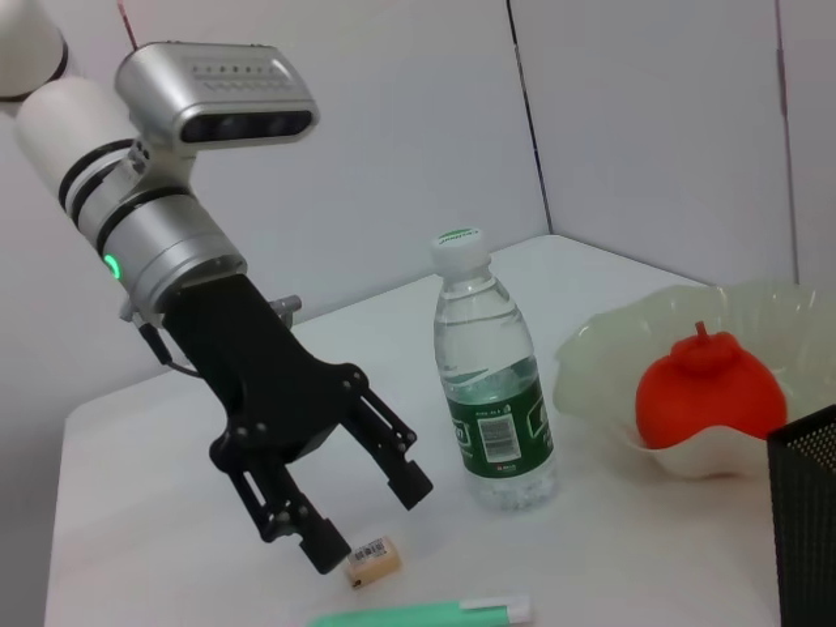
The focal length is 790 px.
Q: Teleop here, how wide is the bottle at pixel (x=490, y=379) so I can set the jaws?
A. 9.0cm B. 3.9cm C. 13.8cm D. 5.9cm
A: D
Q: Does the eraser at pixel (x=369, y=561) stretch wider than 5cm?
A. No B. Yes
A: A
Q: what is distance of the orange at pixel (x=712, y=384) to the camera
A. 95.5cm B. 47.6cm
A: B
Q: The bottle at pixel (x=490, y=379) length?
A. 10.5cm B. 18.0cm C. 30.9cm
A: B
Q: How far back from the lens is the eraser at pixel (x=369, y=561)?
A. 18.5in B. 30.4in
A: A
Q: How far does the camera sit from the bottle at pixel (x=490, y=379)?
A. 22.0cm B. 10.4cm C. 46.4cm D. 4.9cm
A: C
